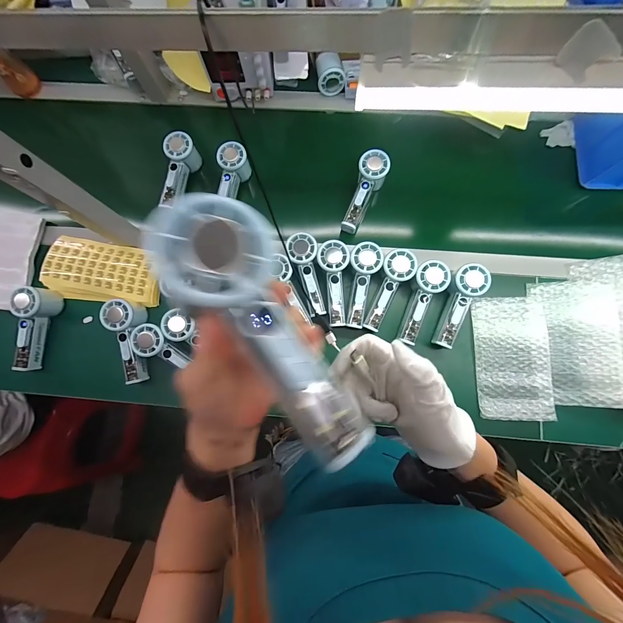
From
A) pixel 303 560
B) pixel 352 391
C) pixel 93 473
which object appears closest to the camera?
pixel 303 560

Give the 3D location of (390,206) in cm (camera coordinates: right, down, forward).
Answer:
(21.7, -28.8, 81.6)

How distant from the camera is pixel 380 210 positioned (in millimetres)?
828

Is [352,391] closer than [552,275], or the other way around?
[352,391]

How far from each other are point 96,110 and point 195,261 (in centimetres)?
96.0

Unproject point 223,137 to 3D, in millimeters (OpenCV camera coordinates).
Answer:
(-222, -437, 747)

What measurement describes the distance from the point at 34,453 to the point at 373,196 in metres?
1.18

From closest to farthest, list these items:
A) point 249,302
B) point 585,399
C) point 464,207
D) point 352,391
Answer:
1. point 249,302
2. point 352,391
3. point 585,399
4. point 464,207

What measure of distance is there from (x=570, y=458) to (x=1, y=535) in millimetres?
2269

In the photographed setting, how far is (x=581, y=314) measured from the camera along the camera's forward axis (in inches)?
20.52

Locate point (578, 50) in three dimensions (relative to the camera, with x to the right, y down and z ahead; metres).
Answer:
(0.180, -0.176, 0.201)

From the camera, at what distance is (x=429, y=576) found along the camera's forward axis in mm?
174

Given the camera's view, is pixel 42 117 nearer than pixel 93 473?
Yes

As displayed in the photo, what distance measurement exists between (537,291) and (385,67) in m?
0.52

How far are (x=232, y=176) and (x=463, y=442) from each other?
58.5 cm

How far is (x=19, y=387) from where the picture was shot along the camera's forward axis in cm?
60.3

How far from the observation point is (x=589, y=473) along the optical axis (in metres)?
1.17

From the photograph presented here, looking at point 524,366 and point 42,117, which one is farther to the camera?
point 42,117

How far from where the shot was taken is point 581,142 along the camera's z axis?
0.58 m

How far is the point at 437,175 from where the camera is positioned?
0.73m

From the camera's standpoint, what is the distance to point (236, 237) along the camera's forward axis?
5.64 inches

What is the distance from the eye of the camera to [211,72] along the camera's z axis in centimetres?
56.9

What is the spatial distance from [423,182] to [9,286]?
941 millimetres
